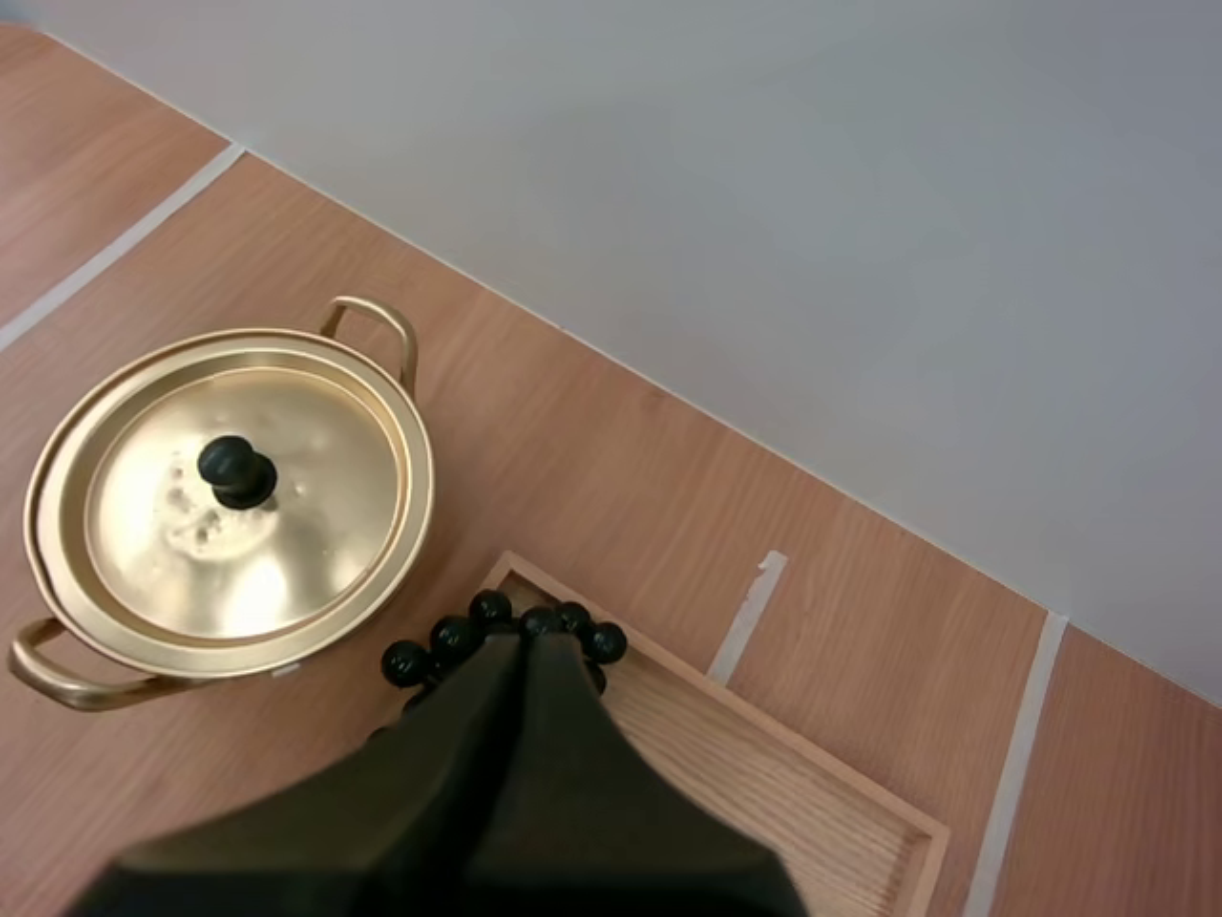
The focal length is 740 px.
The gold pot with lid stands 4 inches high.
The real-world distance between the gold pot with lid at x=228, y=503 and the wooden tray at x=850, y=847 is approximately 13 inches.
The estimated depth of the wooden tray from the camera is 14 inches.
